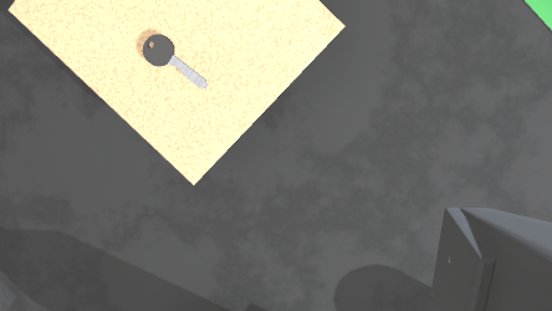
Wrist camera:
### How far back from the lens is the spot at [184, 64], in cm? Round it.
Roughly 33 cm.

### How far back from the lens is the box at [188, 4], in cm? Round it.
Roughly 32 cm.

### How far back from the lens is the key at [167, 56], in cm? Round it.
Roughly 33 cm.

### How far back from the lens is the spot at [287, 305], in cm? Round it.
Roughly 43 cm.

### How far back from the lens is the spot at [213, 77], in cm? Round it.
Roughly 33 cm.

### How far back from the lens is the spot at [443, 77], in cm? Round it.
Roughly 38 cm.

